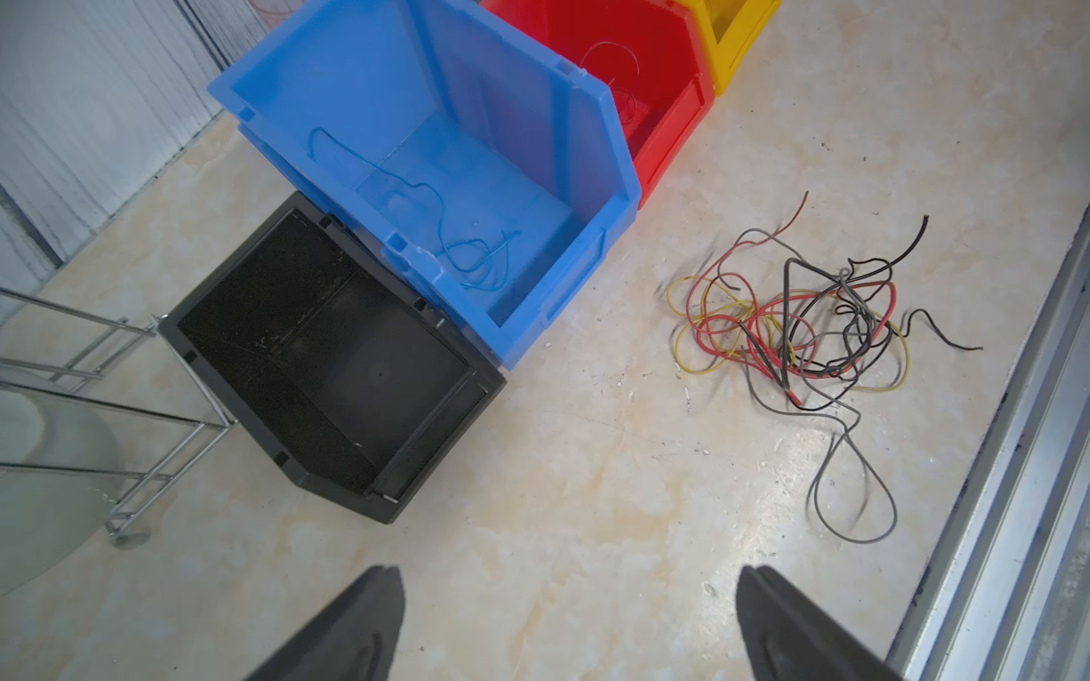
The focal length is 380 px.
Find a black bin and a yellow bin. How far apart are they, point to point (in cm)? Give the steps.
Black bin: at (349, 377), depth ~ 29.8 cm
Yellow bin: at (724, 46), depth ~ 31.3 cm
Difference in the image plane ~ 39.3 cm
Depth difference = 31.3 - 29.8 = 1.5 cm
Straight-line distance = sqrt(difference in the image plane**2 + depth difference**2) = sqrt(39.3**2 + 1.5**2) = 39.3 cm
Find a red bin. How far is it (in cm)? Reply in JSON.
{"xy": [633, 41], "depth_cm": 30.7}
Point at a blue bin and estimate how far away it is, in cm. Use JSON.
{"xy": [433, 126], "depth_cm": 35.2}
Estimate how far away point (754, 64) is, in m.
0.362
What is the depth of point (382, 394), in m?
0.294
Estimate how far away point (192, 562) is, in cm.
27.3
